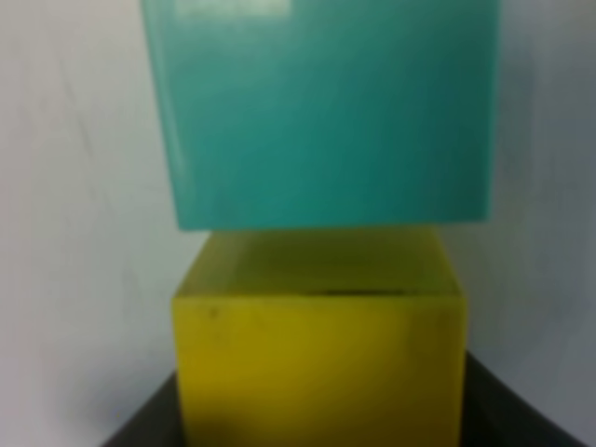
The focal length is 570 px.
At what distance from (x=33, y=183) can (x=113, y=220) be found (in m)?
0.018

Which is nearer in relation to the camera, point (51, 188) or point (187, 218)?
point (187, 218)

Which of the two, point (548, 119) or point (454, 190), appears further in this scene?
point (548, 119)

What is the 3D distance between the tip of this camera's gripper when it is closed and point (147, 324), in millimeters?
37

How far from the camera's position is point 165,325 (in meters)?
0.126

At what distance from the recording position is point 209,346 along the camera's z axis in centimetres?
8.9

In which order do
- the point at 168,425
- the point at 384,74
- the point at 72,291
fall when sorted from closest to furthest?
the point at 384,74 → the point at 168,425 → the point at 72,291

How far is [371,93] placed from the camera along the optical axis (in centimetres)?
6.9

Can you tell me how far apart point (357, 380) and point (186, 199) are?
40 mm

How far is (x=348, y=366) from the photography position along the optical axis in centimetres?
8.9

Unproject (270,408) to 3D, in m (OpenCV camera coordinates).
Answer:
(-0.005, 0.030, 0.093)

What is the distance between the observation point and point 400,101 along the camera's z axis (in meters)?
0.069

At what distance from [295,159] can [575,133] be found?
0.204ft

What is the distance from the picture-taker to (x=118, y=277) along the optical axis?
121 mm

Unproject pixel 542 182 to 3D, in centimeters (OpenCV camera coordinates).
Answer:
(4.6, -0.8, 10.9)

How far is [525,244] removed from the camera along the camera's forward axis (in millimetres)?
113

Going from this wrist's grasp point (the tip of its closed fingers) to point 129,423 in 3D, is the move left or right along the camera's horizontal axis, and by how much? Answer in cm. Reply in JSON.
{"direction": "left", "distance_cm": 3.3}

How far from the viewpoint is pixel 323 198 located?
0.073m

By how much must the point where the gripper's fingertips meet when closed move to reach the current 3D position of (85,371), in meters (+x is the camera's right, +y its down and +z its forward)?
(-0.051, 0.004, 0.010)

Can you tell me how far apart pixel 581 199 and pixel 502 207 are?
0.014 metres

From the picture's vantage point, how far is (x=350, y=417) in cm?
9.2

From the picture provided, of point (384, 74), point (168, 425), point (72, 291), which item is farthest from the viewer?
point (72, 291)

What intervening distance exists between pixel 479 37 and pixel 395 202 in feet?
0.071

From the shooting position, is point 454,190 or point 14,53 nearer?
point 454,190

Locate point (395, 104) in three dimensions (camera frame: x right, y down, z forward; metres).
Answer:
(0.012, -0.015, 0.069)

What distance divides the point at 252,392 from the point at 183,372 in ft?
0.038
